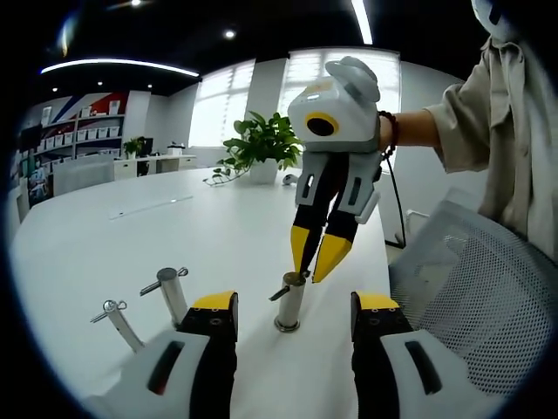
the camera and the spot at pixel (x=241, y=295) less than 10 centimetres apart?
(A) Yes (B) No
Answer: B
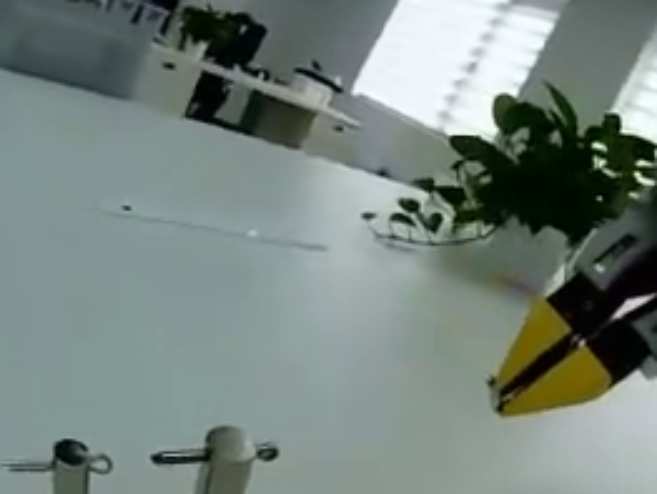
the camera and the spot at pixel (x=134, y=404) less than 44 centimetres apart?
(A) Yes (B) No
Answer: A
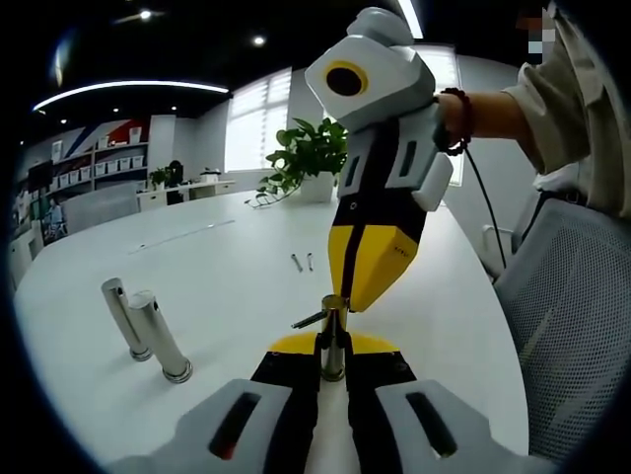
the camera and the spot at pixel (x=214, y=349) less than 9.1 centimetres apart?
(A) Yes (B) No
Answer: B
